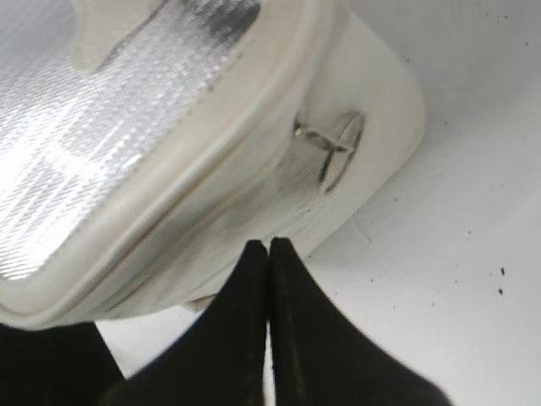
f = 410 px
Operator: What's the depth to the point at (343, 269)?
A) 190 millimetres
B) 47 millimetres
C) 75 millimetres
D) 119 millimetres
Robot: A) 190 millimetres
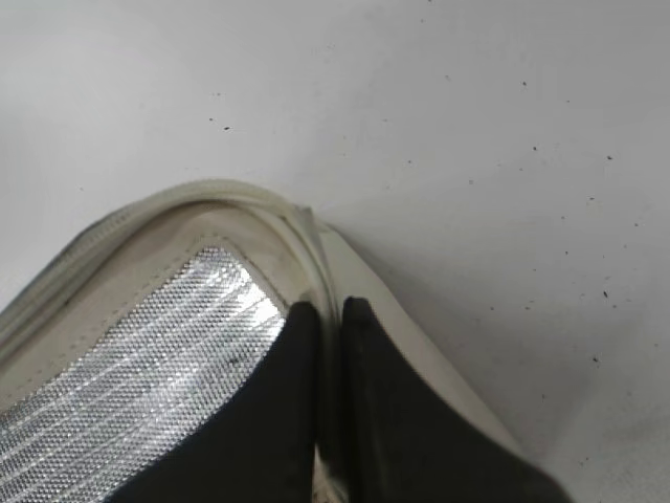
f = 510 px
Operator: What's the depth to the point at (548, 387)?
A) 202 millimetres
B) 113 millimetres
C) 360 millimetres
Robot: A) 202 millimetres
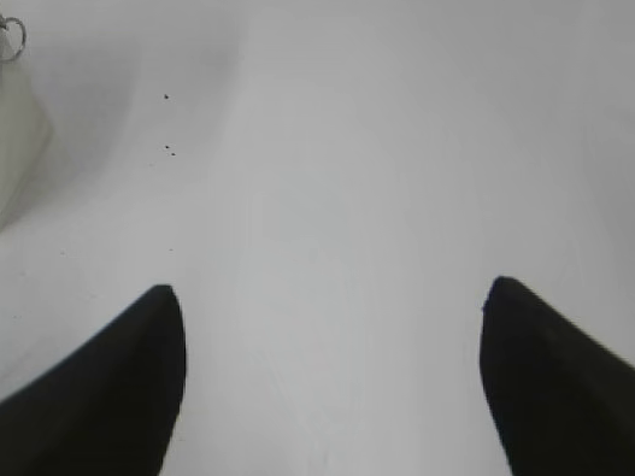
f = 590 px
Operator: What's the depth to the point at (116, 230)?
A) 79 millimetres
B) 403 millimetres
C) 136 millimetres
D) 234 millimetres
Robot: B) 403 millimetres
